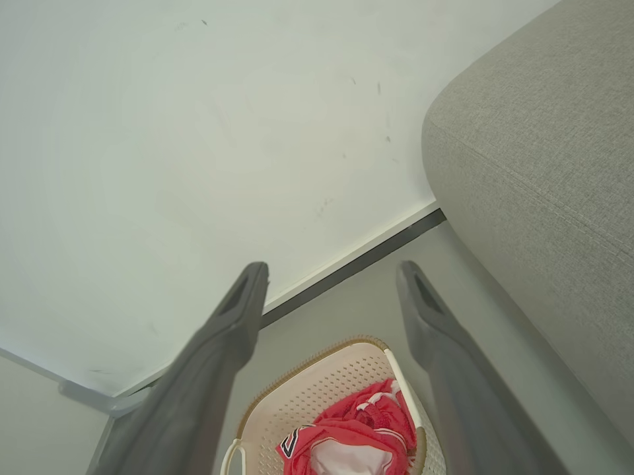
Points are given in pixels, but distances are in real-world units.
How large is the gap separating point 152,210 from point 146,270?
18.6cm

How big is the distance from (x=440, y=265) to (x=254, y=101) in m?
0.536

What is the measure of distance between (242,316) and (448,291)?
68.7cm

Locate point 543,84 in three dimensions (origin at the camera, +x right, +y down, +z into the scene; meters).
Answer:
(0.222, -0.150, 0.305)

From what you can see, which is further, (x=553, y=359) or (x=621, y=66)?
(x=553, y=359)

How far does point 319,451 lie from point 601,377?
1.227 ft

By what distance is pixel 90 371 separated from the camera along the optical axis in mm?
1041

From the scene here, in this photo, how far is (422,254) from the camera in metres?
0.817

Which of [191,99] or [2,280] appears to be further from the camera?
[2,280]

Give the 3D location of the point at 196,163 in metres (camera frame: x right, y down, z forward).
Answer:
(-0.245, -0.153, 0.694)

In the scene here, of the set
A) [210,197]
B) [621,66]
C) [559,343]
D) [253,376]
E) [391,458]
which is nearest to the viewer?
[621,66]

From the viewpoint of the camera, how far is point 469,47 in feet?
2.031

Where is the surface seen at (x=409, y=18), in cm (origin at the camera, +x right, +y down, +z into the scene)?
(16.4, -39.1, 58.5)

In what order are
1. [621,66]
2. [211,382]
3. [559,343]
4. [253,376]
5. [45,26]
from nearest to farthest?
[211,382]
[621,66]
[559,343]
[45,26]
[253,376]

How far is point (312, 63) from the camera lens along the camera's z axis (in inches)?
24.12

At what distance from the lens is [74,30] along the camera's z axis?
0.547 m

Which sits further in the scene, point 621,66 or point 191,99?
point 191,99

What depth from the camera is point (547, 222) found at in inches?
9.68

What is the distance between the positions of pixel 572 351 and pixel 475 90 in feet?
1.040

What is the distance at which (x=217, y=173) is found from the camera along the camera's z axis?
712 mm

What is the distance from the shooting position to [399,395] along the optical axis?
503 mm

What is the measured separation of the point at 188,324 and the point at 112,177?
468 mm

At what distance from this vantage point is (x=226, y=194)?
742 millimetres
